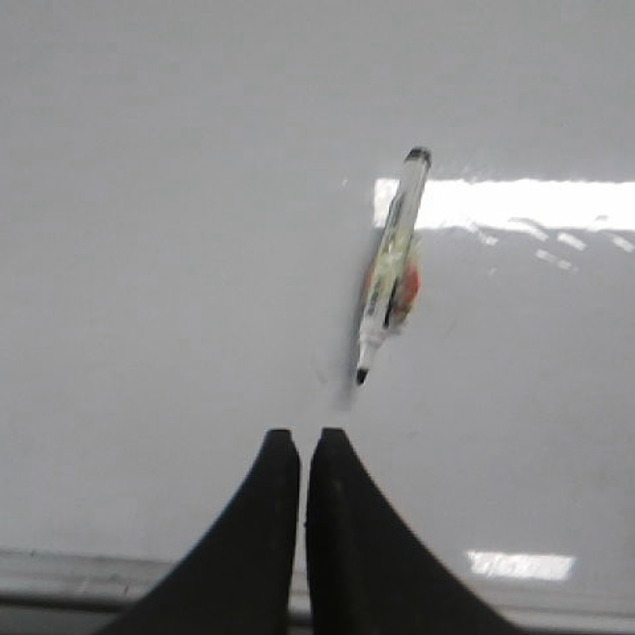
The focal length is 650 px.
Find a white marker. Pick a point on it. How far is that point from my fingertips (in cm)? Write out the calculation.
Where the fingertips would meet: at (305, 476), depth ≈ 11.6 cm
White marker: at (396, 244), depth ≈ 36.3 cm
Ahead = object depth - fingertip depth = 36.3 - 11.6 = 24.7 cm
Right of the fingertips ≈ 5.0 cm
Down from the fingertips ≈ -5.9 cm
Straight-line distance = √(ahead² + right² + down²) = √(24.7² + 5.0² + (-5.9)²) = 25.9 cm
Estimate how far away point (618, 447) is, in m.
0.346
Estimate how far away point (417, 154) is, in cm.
41.1
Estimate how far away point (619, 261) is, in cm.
39.1
